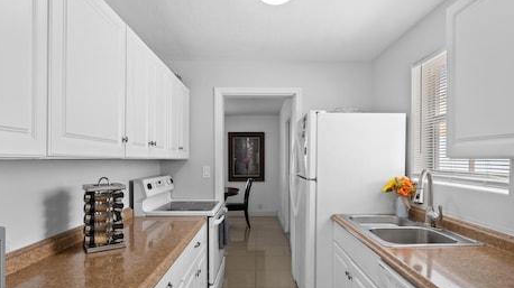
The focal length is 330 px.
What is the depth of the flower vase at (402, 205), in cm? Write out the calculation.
Edges: (402, 197), (401, 218)
True size ≈ 16.4 cm
Size in the image = sqrt((402 - 401)^2 + (218 - 197)^2) = 21 px
Depth = focal length * true size / size in the image = 330 * 16.4 / 21 = 257.7 cm
